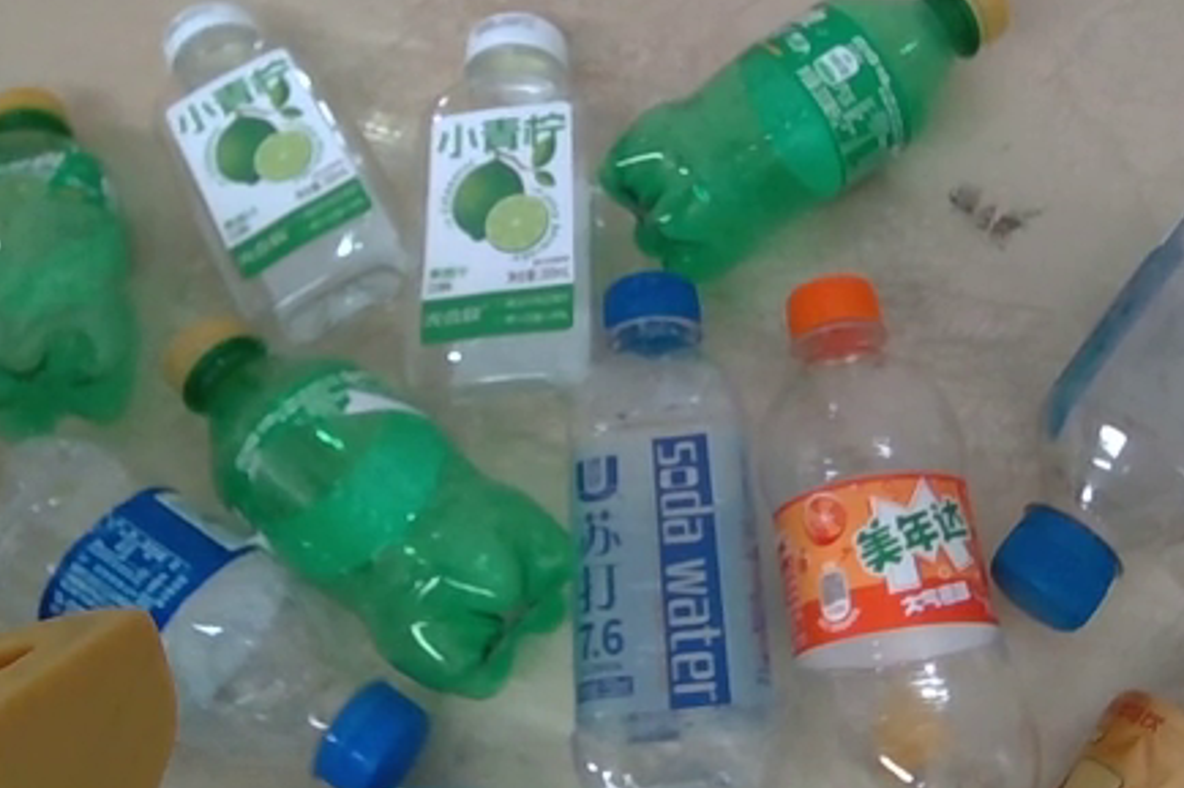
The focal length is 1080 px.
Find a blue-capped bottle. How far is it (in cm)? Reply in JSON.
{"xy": [677, 718], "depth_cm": 27.3}
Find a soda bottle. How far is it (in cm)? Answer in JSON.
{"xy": [817, 104], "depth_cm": 35.8}
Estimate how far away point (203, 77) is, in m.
0.427
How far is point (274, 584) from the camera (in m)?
0.320
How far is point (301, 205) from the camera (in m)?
0.385
